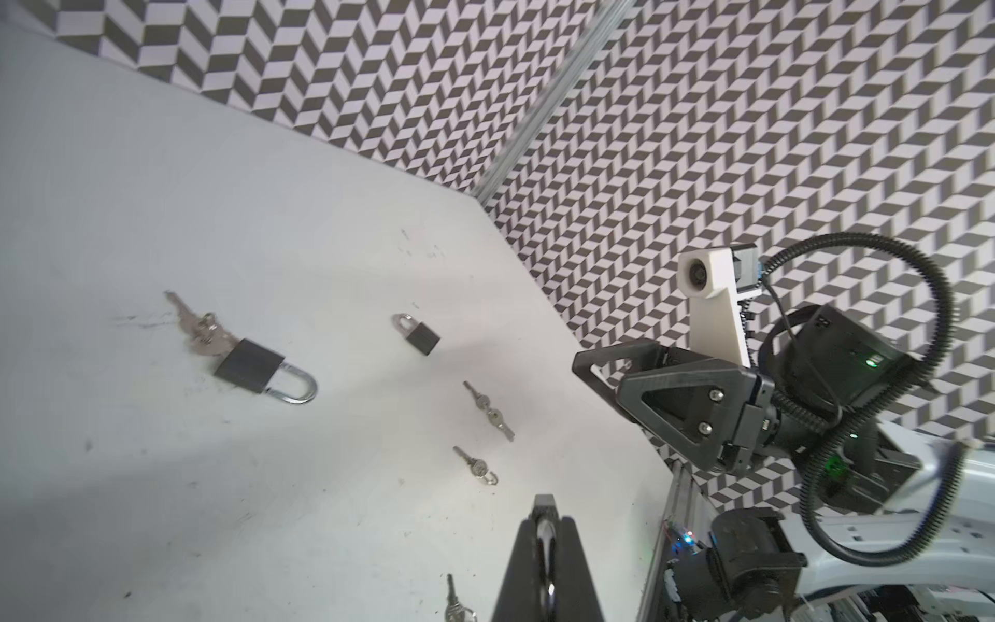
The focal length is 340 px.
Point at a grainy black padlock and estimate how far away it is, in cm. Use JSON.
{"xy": [420, 335], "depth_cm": 38.6}
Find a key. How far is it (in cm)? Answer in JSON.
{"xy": [478, 467], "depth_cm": 34.2}
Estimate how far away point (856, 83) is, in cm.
53.9
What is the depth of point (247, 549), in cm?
19.5
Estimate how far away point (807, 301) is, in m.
0.605
